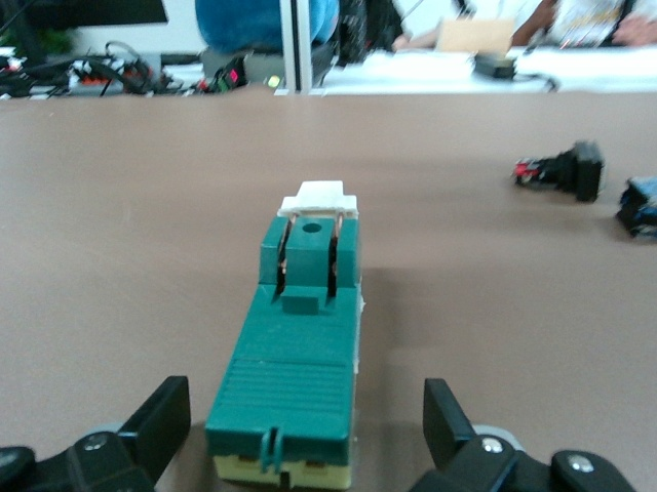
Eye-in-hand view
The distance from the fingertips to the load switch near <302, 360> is 39mm.
